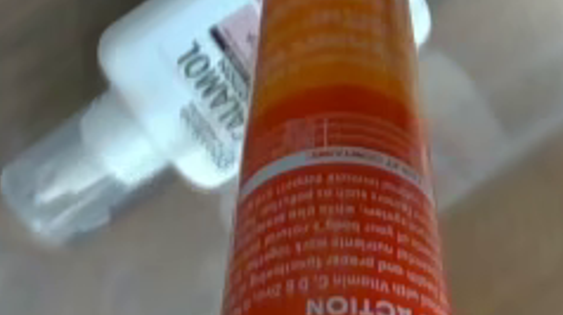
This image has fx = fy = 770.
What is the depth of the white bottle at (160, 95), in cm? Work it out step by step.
True size ≈ 6.0 cm
Edge pixels: (112, 23), (220, 185)
Apparent size = √((220 − 112)² + (185 − 23)²) = 195 px
Distance from the camera = focal length × true size / apparent size = 770 × 6.0 / 195 = 23.7 cm
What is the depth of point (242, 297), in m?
0.088
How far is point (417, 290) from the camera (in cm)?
8.6
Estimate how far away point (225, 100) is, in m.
0.235
